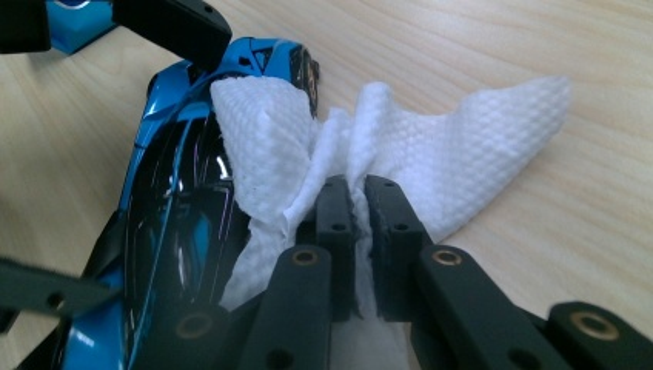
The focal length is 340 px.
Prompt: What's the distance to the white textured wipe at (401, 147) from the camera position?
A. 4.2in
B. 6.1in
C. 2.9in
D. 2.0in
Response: A

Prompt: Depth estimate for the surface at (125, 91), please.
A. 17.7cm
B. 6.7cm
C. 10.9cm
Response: A

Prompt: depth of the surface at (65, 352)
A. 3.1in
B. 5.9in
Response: A

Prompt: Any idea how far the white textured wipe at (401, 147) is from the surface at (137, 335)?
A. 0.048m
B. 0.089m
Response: B

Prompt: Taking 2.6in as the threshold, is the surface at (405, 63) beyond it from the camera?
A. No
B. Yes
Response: B

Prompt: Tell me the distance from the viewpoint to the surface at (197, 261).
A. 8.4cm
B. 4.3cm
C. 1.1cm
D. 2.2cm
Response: A

